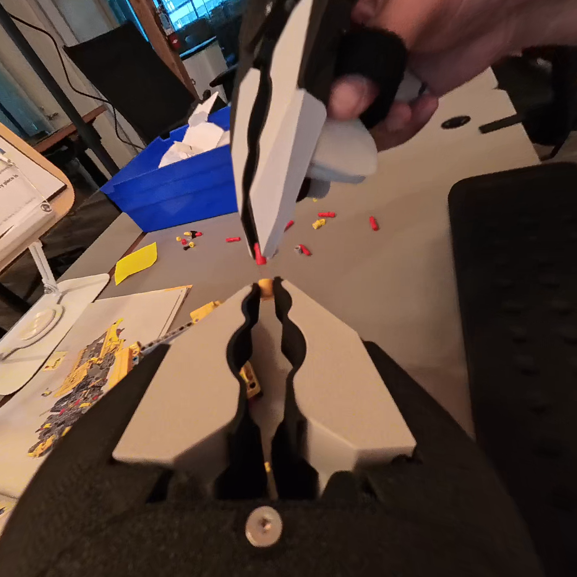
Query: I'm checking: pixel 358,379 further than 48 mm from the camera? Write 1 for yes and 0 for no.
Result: 1
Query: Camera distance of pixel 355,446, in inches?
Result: 2.5 in
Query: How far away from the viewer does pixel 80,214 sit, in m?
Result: 3.733 m
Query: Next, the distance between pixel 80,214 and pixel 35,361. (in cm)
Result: 413.4 cm
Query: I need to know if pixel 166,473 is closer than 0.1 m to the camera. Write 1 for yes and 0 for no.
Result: 1
